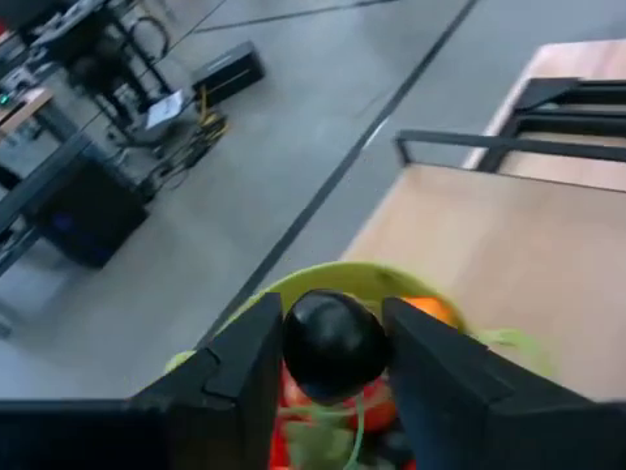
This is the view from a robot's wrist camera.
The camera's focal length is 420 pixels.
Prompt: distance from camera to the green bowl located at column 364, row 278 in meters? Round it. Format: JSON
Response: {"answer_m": 0.2}

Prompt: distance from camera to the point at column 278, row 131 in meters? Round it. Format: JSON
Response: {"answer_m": 2.6}

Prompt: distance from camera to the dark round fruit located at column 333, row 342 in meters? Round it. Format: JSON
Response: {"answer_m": 0.1}

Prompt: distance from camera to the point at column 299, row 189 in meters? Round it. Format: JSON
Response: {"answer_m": 2.1}

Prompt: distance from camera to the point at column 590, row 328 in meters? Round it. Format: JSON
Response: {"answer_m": 0.2}

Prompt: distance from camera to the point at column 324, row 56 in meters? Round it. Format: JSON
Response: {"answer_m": 3.0}

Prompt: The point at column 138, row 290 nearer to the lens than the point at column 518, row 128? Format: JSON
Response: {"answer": false}

